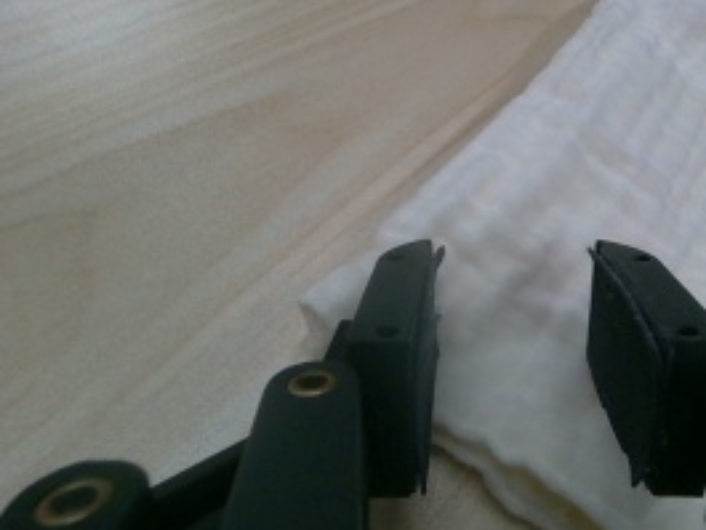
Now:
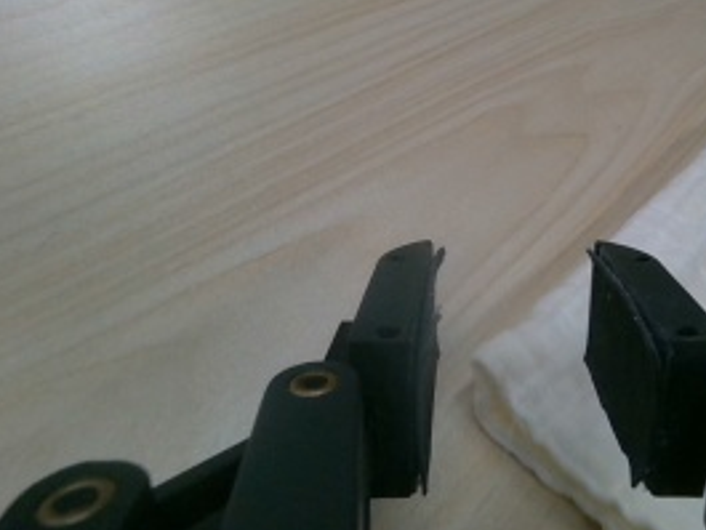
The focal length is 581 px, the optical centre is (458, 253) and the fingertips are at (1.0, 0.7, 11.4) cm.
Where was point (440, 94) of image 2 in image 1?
out of view
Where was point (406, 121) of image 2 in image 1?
[347, 1]
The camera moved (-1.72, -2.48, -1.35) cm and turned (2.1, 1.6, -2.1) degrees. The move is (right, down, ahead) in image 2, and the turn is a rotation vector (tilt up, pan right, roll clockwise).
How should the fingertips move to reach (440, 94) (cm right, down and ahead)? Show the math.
Same point in image 1: out of view, so can't triangulate
Depth ≈ 18.6 cm
Right of the camera = (x − centre x) × depth / focal length = (440 − 458) × 18.6 / 581 = -0.6 cm
Down from the camera = (y − centre y) × depth / focal length = (94 − 253) × 18.6 / 581 = -5.1 cm
From the fingertips = (right, down, depth) − fingertips = (-0.6, -5.1, 18.6) − (1.0, 0.7, 11.4) = (-1.6, -5.8, 7.2) cm
Between the fingers? no
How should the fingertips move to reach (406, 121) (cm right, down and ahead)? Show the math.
Same point in image 1: (347, 1)
Lens distortion: small
Corrected for the turn = (347, 1) rotated by (-2.1, -1.6, 2.1) degrees = (341, 20)
Parallax in y = 20 − 121 = -101 px
Pixels from centre = 20 − 253 = -233 px
Depth = (focal length × move down − pixels from centre × move ahead) / parallax = (581 × (-2.48) − (-233) × (-1.35)) / (-101) = (-1440.88 − 314.55) / (-101) = -1755.43 / (-101) = 17.4 cm
Right of the camera = (x − centre x) × depth / focal length = (406 − 458) × 17.4 / 581 = -1.6 cm
Down from the camera = (y − centre y) × depth / focal length = (121 − 253) × 17.4 / 581 = -4.0 cm
From the fingertips = (right, down, depth) − fingertips = (-1.6, -4.0, 17.4) − (1.0, 0.7, 11.4) = (-2.6, -4.7, 6.0) cm
Between the fingers? no
